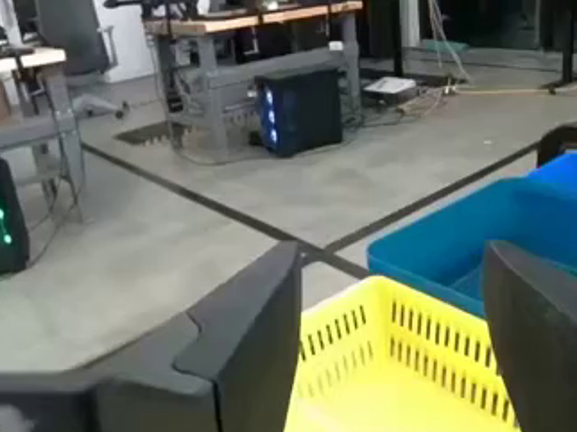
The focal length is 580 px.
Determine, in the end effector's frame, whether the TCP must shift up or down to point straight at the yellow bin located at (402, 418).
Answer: Down
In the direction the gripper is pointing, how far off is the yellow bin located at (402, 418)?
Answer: Approx. 6.1 in
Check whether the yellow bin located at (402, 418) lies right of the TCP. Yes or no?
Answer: Yes
